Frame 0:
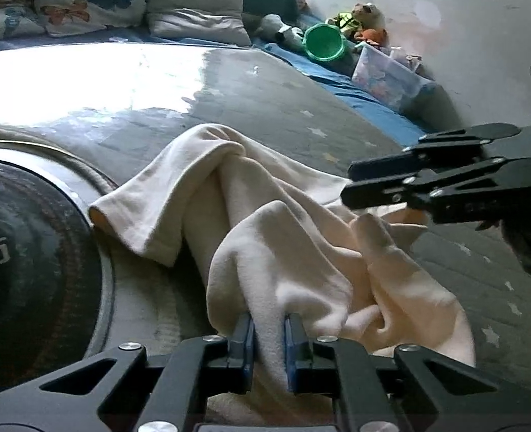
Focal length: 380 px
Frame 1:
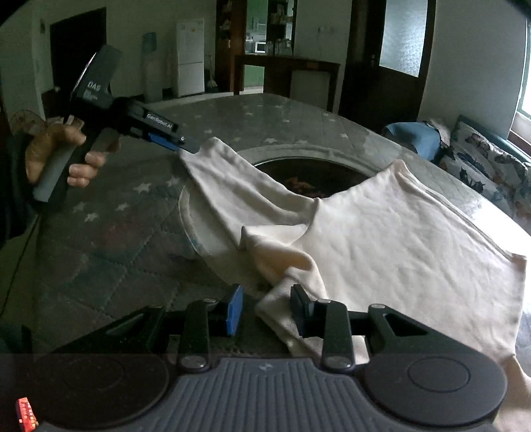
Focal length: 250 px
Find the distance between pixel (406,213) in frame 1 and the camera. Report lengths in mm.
281mm
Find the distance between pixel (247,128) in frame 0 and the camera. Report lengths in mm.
416mm
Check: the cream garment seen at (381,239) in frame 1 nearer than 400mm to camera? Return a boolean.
true
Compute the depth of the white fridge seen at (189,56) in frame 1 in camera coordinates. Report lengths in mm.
3060mm
